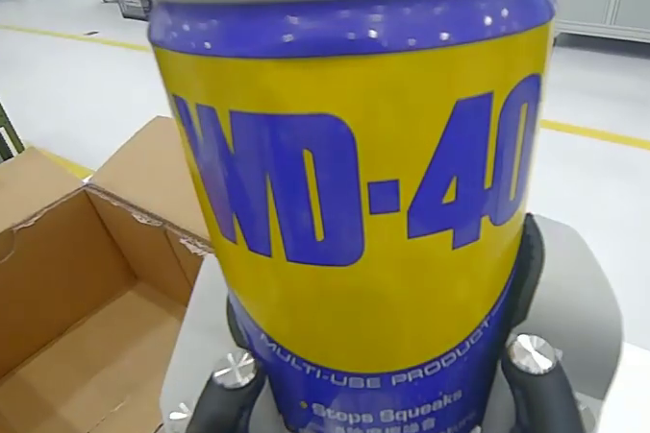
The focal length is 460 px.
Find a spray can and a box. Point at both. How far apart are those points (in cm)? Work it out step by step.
Spray can: pixel (351, 20), depth ~ 5.3 cm
Box: pixel (9, 358), depth ~ 51.6 cm
Difference across the image ~ 46.3 cm
Depth difference = 51.6 - 5.3 = 46.3 cm
Total distance = sqrt(difference across the image**2 + depth difference**2) = sqrt(46.3**2 + 46.3**2) = 65.5 cm
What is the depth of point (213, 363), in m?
0.09
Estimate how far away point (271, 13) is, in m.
0.05
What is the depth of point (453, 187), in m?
0.07
